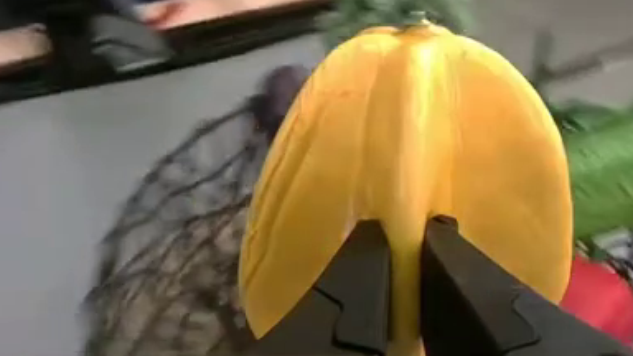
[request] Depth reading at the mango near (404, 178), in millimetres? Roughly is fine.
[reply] 94 mm
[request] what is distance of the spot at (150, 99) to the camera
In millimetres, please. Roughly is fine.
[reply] 536 mm
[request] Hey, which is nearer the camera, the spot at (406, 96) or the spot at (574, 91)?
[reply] the spot at (406, 96)
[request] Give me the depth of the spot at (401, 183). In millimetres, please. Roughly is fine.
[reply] 94 mm
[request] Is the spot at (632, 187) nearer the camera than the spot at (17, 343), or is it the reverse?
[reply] the spot at (632, 187)
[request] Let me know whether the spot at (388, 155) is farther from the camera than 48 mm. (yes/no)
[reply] yes
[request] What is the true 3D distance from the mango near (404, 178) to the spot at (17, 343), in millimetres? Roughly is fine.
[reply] 342 mm
